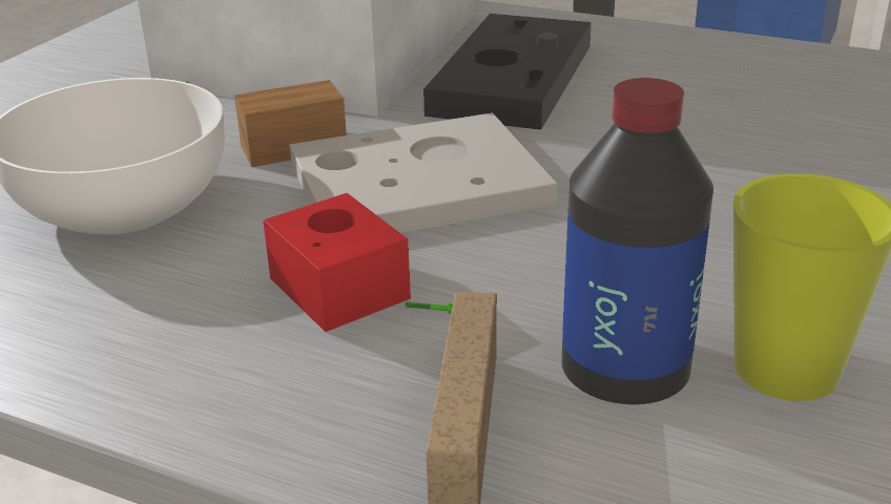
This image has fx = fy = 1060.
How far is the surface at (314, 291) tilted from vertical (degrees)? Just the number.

0

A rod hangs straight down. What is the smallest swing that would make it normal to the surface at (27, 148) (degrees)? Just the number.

69

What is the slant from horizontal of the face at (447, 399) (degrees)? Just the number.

0

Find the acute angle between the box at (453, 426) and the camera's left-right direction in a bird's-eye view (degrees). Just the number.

84

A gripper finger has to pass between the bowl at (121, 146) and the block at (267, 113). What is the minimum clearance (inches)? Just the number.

0.9

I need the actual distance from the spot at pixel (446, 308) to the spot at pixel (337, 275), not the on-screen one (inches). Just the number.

2.5

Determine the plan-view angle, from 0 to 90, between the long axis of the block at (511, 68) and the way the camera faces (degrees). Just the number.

19

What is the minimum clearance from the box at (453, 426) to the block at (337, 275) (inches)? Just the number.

2.3

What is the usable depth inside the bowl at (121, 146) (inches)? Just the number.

2.3

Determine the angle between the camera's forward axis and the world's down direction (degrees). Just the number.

59

